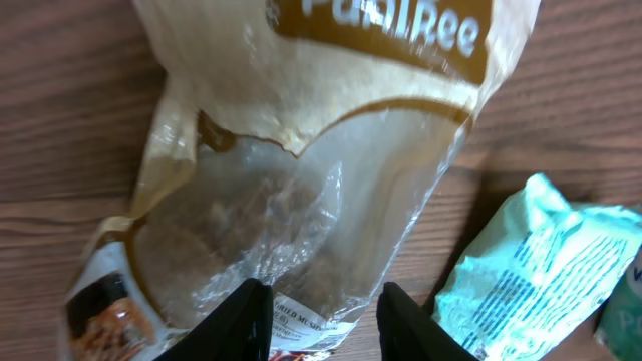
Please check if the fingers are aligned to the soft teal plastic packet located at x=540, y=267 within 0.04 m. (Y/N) N
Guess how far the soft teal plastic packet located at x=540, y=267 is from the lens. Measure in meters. 0.148 m
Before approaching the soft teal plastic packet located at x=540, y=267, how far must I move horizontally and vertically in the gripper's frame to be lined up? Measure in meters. 0.101 m right and 0.028 m down
